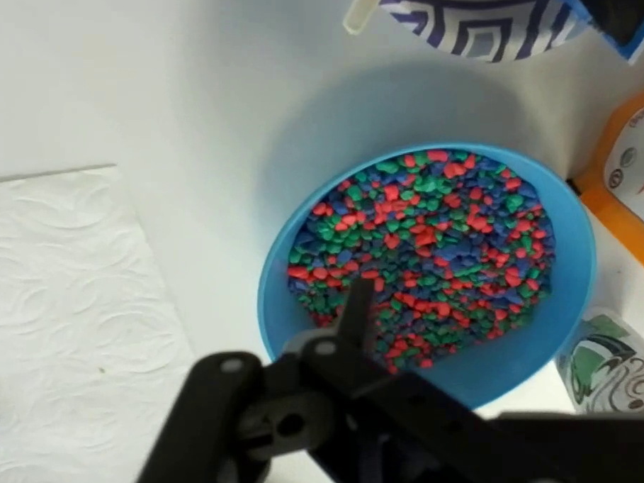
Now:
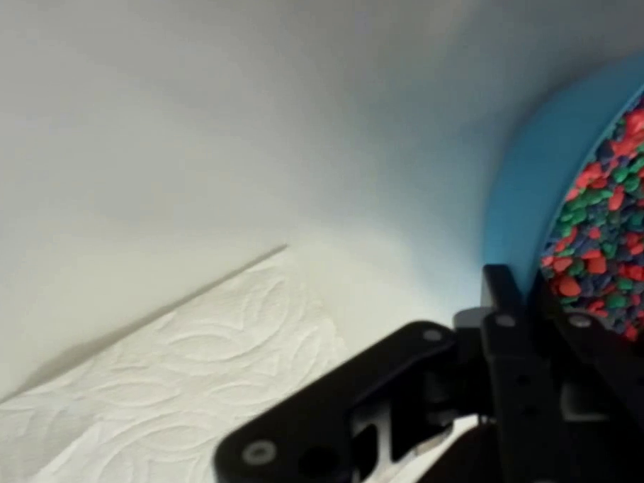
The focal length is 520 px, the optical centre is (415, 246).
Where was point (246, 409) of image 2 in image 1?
[66, 268]
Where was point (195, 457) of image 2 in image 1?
[22, 287]
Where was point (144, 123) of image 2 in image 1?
[23, 51]
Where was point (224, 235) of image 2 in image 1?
[68, 140]
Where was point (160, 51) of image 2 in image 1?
[41, 11]
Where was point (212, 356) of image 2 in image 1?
[46, 220]
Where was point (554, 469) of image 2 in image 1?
on the gripper
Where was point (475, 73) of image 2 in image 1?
[281, 91]
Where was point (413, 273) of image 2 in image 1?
[215, 219]
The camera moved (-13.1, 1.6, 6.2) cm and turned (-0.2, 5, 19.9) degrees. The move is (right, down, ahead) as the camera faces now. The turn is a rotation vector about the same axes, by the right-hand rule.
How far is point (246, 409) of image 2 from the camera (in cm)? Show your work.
Same point in image 1: (66, 268)
Lens distortion: small
With the camera's turn undone = (66, 268) rotated by (0.2, -5, -19.9) degrees = (28, 401)
Disparity in x = 28 - 246 = -218 px
Pixels from centre = 28 - 415 = -387 px
Depth = (focal length * move right - pixels from centre * move ahead) / disparity = (520 * (-13.1) - (-387) * 6.2) / (-218) = (-6812 - (-2399.4)) / (-218) = -4412.6 / (-218) = 20.2 cm
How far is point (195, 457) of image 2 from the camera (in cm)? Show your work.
Same point in image 1: (22, 287)
Lens distortion: small
With the camera's turn undone = (22, 287) rotated by (0.2, -5, -19.9) degrees = (-12, 437)
Disparity in x = -12 - 195 = -207 px
Pixels from centre = -12 - 415 = -427 px
Depth = (focal length * move right - pixels from centre * move ahead) / disparity = (520 * (-13.1) - (-427) * 6.2) / (-207) = (-6812 - (-2647.4)) / (-207) = -4164.6 / (-207) = 20.1 cm
